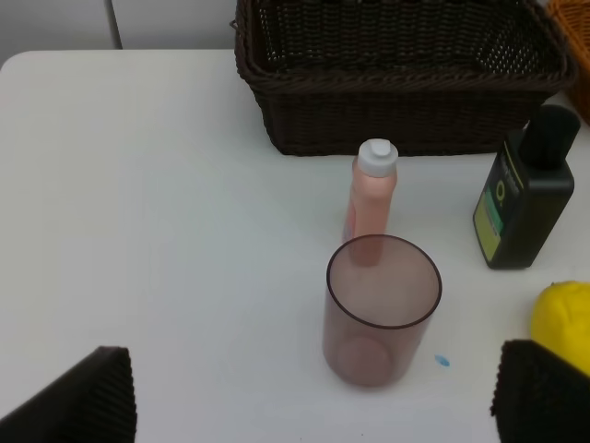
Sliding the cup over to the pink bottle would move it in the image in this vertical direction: up.
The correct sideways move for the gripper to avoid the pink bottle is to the left.
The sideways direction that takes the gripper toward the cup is right.
